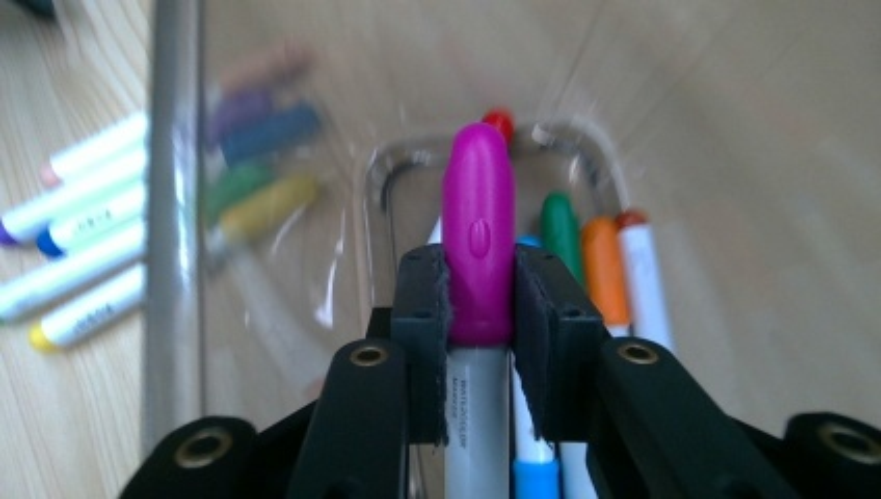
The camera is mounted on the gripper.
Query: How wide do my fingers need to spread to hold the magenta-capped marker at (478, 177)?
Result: 1.7 cm
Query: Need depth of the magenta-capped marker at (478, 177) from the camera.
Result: 11.1 cm
